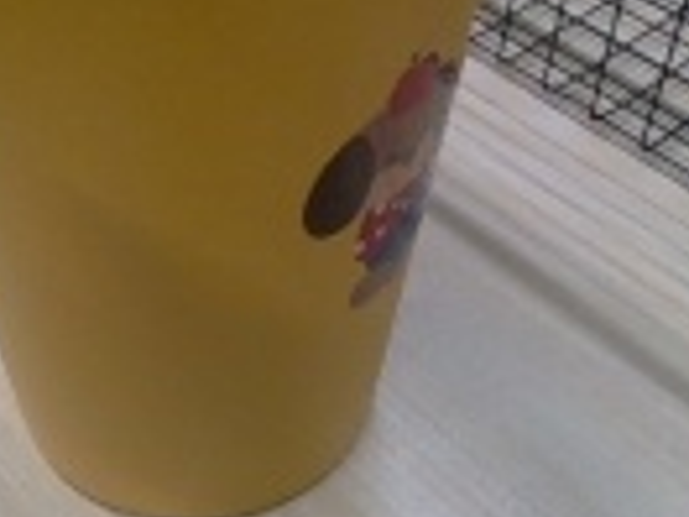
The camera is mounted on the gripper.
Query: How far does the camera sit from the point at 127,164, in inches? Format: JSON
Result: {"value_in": 5}
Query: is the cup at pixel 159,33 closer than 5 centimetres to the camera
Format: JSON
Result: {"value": false}
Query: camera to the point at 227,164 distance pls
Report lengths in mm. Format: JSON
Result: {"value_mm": 118}
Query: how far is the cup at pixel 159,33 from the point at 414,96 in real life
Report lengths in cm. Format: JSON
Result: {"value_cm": 3}
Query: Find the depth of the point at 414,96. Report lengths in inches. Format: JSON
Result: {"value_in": 5}
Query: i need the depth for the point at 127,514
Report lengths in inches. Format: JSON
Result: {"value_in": 7}
